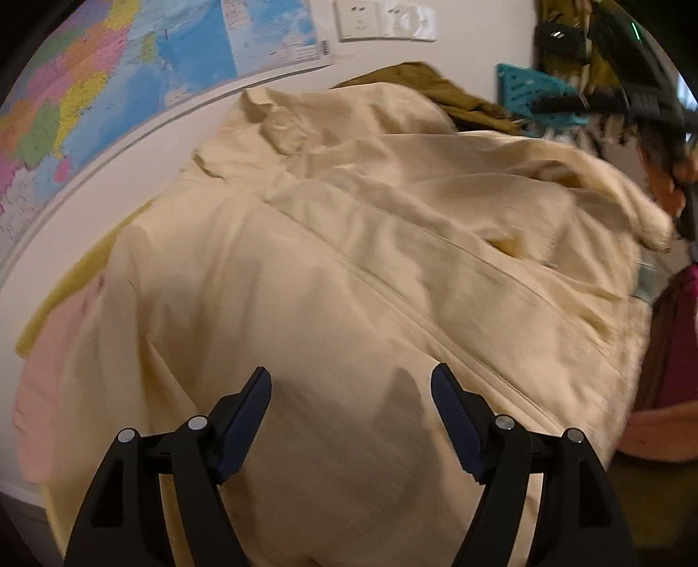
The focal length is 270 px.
1. Find a large cream jacket and give the pixel.
<349, 244>
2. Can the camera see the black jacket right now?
no
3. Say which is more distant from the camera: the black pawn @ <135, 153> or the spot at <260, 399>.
not visible
4. Let me know the depth of the spot at <264, 134>. Measure in cm. No need to be exact. Number only.
31
5. The spot at <263, 90> vs the spot at <373, 232>: is the first one nearer the camera?
no
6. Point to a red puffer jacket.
can't see any red puffer jacket
